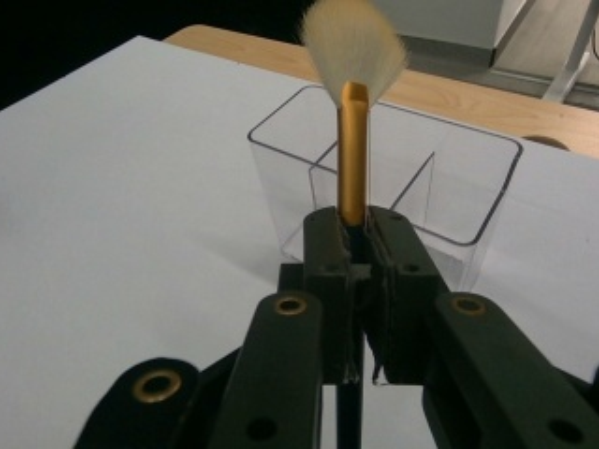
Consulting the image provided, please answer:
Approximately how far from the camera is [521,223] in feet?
0.93

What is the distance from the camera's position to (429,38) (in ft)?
5.54

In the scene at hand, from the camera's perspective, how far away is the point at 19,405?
24.7 cm

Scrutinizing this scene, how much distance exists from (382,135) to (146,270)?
19.3 centimetres

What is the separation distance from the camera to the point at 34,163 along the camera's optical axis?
41.1 centimetres

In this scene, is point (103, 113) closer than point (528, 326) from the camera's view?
No

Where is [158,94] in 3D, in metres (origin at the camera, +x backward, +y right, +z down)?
(-0.469, -0.161, -0.149)

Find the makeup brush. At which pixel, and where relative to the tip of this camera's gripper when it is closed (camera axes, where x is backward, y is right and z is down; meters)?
[352,122], offset (0.018, 0.000, -0.030)

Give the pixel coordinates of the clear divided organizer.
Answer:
(442,188)

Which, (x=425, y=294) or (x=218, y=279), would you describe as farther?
(x=218, y=279)

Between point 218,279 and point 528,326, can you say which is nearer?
point 528,326

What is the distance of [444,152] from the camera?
0.713 ft

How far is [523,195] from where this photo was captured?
299mm

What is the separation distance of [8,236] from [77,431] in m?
0.20

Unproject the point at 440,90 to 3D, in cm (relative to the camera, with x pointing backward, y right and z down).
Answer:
(-43.6, 15.4, -14.6)

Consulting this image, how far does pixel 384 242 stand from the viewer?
0.09 metres

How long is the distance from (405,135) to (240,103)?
253 millimetres

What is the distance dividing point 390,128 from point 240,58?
382 mm

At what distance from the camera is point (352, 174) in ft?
0.32
